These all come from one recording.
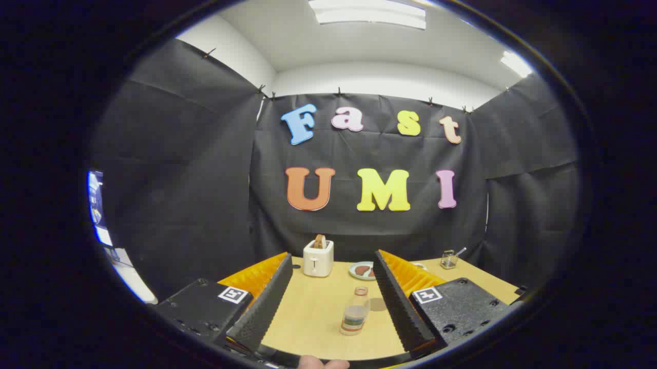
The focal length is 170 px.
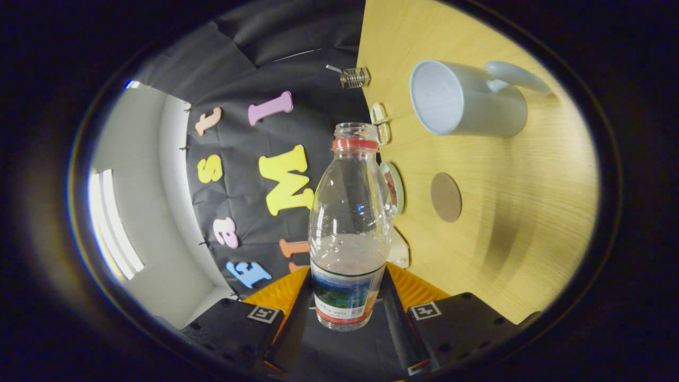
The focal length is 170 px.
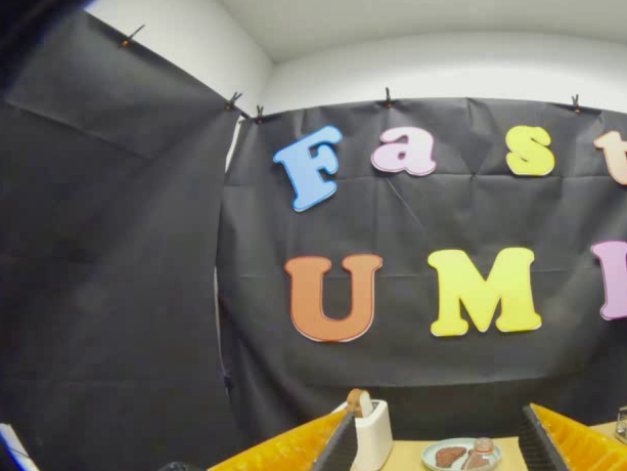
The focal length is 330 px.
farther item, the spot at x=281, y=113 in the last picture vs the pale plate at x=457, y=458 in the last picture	The spot at x=281, y=113 in the last picture
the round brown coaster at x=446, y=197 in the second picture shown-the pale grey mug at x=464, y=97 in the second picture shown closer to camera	The pale grey mug
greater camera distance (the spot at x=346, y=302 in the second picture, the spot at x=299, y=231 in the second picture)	The spot at x=299, y=231 in the second picture
